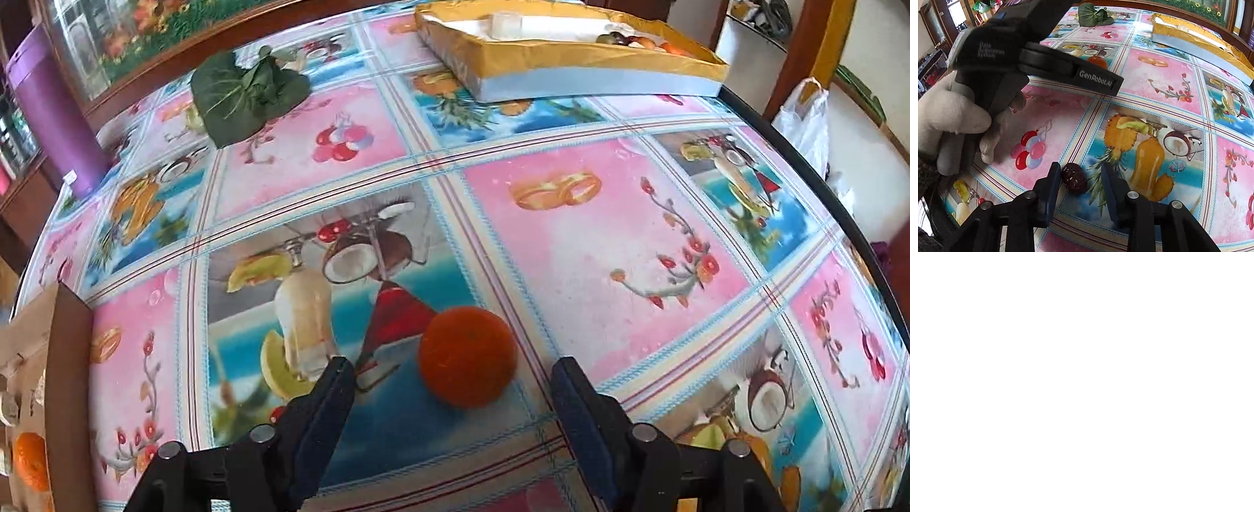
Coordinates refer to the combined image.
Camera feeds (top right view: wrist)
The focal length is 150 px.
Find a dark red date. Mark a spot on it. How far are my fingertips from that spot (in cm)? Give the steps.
Where the fingertips would meet: at (1080, 168), depth ~ 12.9 cm
Dark red date: at (1073, 179), depth ~ 11.4 cm
Ahead = object depth - fingertip depth = 11.4 - 12.9 = -1.5 cm
Right of the fingertips ~ -0.6 cm
Down from the fingertips ~ 0.5 cm
Straight-line distance = sqrt(ahead**2 + right**2 + down**2) = sqrt((-1.5)**2 + (-0.6)**2 + 0.5**2) = 1.7 cm
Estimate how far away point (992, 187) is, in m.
0.126
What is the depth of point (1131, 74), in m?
0.199
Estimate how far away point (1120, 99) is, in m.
0.173
